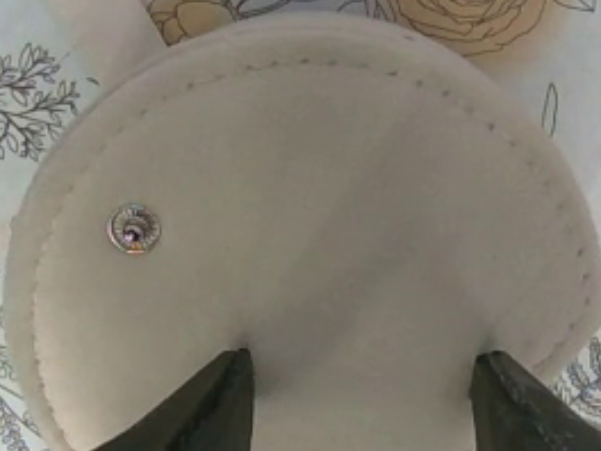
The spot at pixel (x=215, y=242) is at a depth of 14.1 cm.
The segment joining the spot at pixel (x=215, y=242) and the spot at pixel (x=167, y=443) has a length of 4.5 cm.
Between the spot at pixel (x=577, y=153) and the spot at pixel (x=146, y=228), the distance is 9.5 cm.
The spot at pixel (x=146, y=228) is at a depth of 14.1 cm.
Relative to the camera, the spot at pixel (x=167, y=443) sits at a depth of 10.1 cm.
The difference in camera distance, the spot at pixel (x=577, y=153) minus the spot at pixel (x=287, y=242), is 4.6 cm.
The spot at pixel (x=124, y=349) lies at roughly 14.9 cm from the camera.
